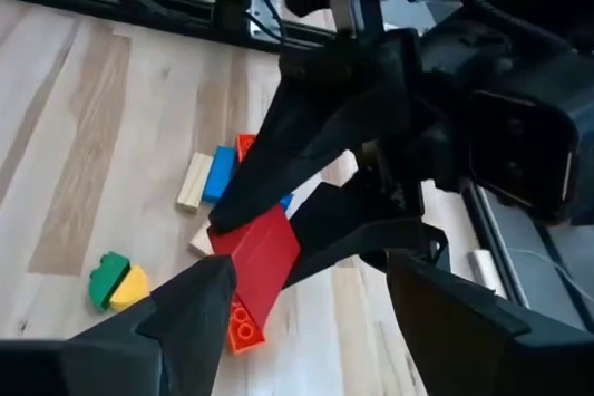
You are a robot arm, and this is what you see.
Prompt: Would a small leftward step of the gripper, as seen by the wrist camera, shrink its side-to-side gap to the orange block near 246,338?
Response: yes

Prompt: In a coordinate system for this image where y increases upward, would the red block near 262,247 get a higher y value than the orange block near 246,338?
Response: yes

